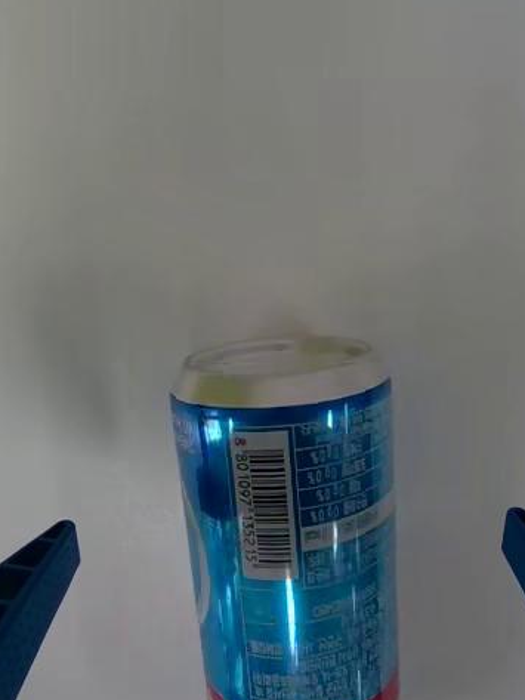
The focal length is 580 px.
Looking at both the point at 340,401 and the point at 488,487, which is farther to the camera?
the point at 488,487

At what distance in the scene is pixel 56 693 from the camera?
7.41 inches

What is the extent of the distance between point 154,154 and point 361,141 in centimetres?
5.5

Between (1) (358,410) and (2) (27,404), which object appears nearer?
(1) (358,410)

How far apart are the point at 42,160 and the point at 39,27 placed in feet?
0.107

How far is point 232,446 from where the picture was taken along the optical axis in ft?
0.387

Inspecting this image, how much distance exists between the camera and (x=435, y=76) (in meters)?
0.150

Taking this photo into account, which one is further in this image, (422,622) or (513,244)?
(422,622)

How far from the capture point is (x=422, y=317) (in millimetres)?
161

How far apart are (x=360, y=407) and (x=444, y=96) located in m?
0.088

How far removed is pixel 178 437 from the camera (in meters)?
0.132

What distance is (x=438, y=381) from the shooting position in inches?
6.46

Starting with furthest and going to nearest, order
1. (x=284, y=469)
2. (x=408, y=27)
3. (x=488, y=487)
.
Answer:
(x=488, y=487)
(x=408, y=27)
(x=284, y=469)

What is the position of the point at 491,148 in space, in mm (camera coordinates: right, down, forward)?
(61, -53, 152)

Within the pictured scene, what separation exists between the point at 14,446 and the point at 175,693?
0.096 m

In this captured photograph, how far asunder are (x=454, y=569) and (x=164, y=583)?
9.0 cm

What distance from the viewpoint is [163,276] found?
162 millimetres

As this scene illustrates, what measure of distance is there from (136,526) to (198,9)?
0.472 ft

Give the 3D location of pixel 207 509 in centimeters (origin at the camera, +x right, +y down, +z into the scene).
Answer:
(-1.2, 3.5, 12.6)

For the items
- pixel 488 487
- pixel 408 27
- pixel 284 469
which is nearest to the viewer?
pixel 284 469

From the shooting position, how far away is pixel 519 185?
154mm

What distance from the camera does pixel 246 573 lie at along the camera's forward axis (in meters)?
0.123

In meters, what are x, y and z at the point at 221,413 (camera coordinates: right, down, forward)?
(-0.008, 0.013, 0.118)
